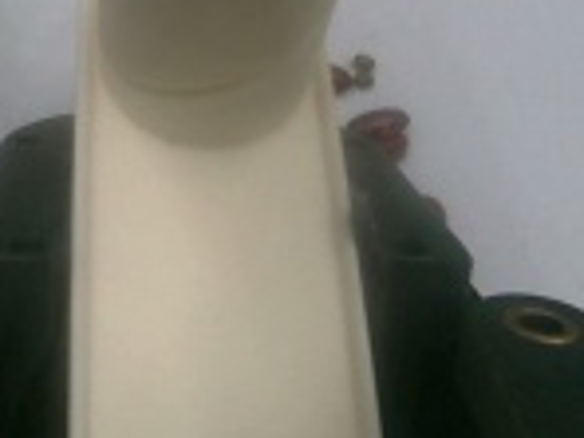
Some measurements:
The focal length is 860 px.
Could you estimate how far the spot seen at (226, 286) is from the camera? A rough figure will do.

0.08 metres

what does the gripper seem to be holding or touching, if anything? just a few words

maybe the long pale piece, hard to tell

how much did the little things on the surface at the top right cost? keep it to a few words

can't tell from a photo

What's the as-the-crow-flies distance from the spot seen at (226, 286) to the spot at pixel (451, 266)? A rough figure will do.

0.02 metres

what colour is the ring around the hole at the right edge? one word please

gold

